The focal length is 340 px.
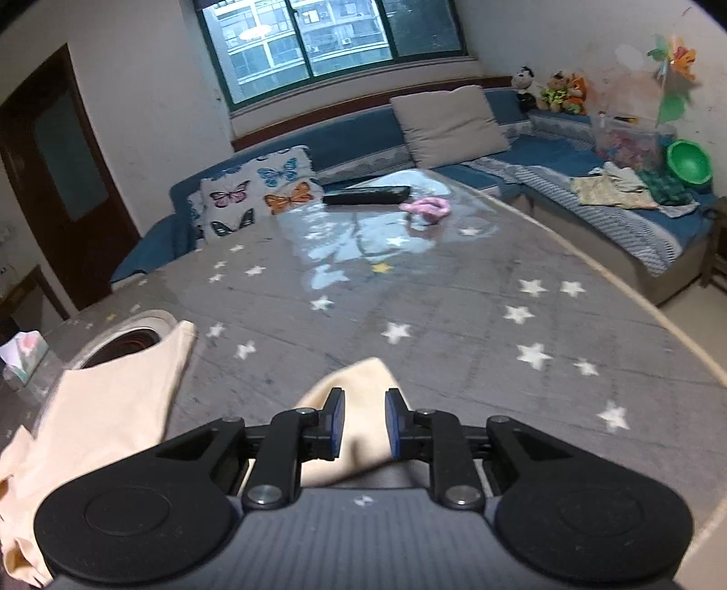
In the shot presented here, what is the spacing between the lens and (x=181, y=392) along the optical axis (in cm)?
28.5

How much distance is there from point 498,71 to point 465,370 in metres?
2.811

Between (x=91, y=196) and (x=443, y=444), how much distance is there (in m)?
2.843

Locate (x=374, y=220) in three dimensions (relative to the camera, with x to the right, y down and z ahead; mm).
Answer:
(13, -135, 469)

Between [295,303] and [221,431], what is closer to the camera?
[221,431]

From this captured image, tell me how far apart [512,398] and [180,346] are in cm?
32.1

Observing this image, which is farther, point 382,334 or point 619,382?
point 382,334

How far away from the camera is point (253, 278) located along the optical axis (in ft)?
1.404

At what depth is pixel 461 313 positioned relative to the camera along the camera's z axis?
0.274 m

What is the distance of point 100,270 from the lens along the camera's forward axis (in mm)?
1972

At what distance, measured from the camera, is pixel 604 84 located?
3.786 feet

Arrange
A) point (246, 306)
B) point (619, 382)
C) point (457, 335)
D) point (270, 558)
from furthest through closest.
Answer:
point (246, 306), point (457, 335), point (619, 382), point (270, 558)

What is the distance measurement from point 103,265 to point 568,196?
2.912m

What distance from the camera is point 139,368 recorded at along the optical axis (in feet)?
1.089

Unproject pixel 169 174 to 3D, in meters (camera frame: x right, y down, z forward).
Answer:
(-1.216, -0.876, 1.709)

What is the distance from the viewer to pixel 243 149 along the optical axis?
5.950 feet

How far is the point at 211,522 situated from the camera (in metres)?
0.042

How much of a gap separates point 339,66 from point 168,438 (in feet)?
9.286

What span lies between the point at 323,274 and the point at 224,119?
2.013 m

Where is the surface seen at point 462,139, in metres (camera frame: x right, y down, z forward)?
(0.554, -0.994, 1.663)

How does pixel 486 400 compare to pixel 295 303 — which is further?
pixel 295 303

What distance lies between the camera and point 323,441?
0.091m

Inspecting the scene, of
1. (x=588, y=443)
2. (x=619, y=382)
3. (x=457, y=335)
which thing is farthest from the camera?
(x=457, y=335)
